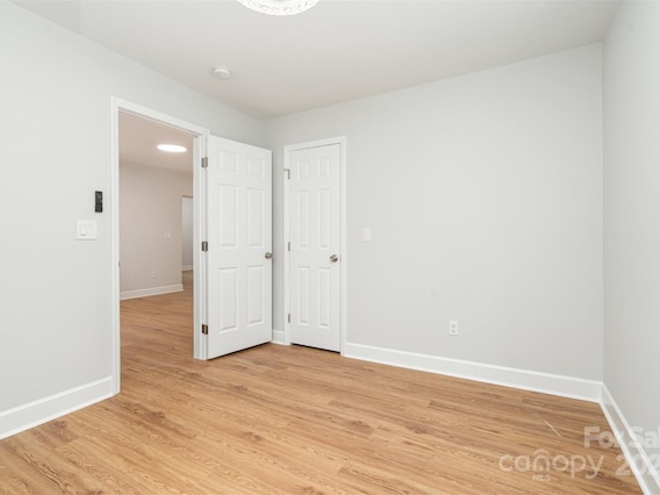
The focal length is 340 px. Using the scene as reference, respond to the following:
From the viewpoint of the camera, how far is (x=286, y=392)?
102 inches

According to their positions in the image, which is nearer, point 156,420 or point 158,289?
point 156,420

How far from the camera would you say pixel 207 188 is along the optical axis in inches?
126

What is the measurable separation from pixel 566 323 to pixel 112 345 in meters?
3.37

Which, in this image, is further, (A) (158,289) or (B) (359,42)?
(A) (158,289)

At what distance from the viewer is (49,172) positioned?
219 centimetres

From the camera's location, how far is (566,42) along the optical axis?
7.73 ft

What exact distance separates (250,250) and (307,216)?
0.71 metres

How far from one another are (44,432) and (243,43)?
2802 mm

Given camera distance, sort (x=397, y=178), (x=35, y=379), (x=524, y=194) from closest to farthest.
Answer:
(x=35, y=379)
(x=524, y=194)
(x=397, y=178)

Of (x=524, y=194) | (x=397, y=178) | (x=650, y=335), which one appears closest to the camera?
(x=650, y=335)

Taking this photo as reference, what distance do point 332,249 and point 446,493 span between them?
2337mm

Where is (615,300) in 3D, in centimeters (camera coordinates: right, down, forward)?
(177, 33, 209)

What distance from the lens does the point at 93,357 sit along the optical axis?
2432 mm

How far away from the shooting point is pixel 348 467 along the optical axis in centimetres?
170

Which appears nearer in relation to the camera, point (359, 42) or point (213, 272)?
point (359, 42)

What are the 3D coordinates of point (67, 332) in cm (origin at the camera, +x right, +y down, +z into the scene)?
(-176, 57, 229)

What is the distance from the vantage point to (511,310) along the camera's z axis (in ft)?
8.76

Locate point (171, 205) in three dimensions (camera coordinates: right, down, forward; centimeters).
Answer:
(-348, -93, 746)

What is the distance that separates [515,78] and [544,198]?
973mm

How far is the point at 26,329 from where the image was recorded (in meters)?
2.08

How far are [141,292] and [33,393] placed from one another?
5.13m

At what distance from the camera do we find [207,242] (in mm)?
3216
